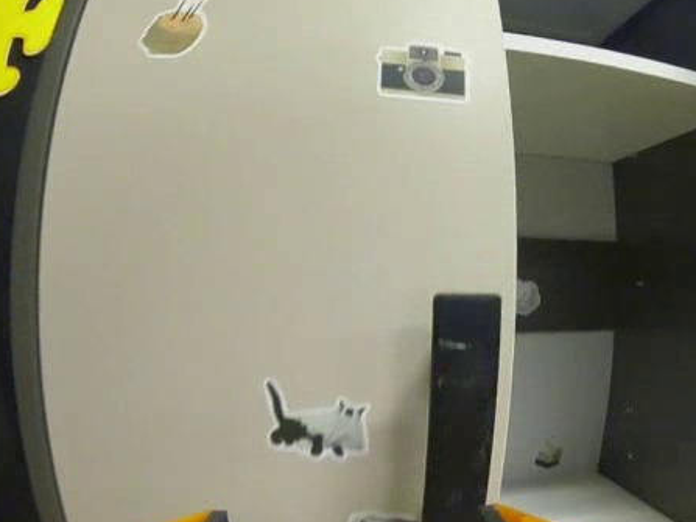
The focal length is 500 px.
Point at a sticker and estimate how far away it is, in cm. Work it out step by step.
Pixel: (321, 433)
Edges: (272, 413), (366, 435)
Apparent span = √((366 − 272)² + (435 − 413)²) = 97 px
Physical span ≈ 4.9 cm
Distance = focal length × physical span / apparent span = 500 × 4.9 / 97 = 25.3 cm
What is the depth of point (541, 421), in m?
0.551
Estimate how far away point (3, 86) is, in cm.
59.6
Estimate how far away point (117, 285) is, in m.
0.235
